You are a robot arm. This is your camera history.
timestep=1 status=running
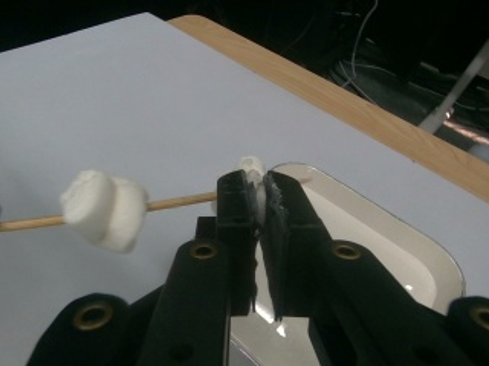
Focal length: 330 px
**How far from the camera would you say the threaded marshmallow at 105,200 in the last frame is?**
88mm

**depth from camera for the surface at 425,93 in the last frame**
1747mm

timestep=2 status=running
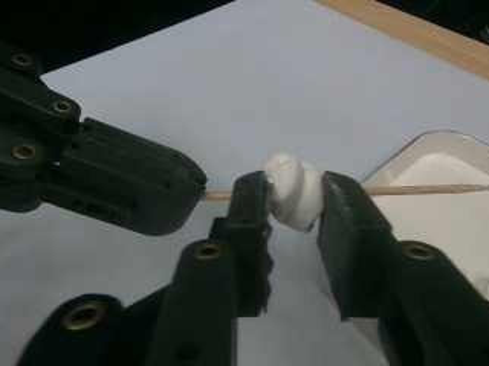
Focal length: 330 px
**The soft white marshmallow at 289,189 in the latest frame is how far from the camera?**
92mm

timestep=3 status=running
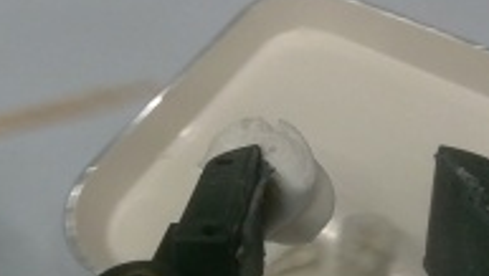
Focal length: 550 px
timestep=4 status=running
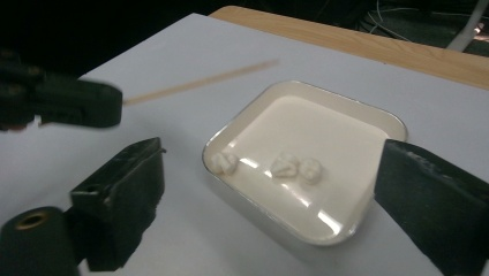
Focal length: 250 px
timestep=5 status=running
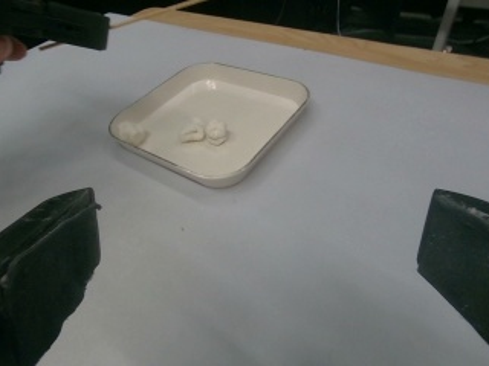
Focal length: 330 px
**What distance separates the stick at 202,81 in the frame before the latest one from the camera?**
359mm

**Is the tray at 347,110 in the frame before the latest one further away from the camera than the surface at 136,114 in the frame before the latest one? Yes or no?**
no

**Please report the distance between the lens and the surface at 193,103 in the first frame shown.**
339mm

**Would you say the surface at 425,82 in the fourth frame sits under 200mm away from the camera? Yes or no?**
no

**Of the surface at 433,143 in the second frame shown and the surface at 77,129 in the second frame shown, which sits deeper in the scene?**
the surface at 433,143 in the second frame shown

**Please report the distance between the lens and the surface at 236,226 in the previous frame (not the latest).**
210mm

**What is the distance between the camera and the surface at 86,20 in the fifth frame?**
219mm

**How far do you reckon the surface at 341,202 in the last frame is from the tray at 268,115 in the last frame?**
120mm

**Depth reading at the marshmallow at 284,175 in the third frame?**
123mm

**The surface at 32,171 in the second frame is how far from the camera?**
84mm

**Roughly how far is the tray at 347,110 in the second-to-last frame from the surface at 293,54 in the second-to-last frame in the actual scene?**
143mm

